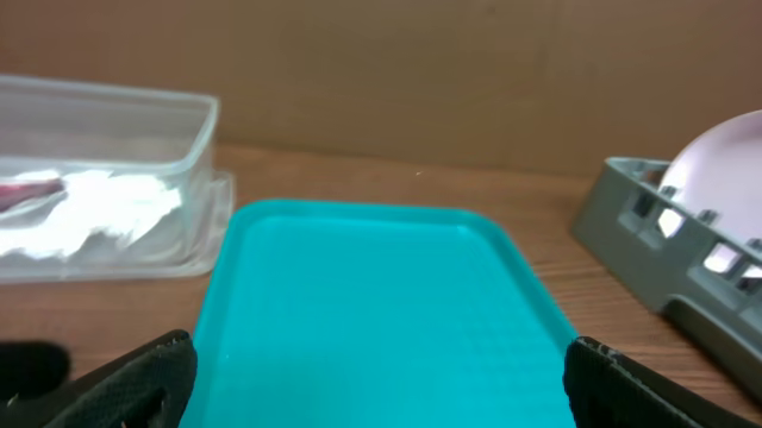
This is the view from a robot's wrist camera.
[INFO] the dish rack at column 707, row 299 lateral displacement: 11.8 in right
[INFO] the dish rack at column 707, row 299 depth: 13.9 in
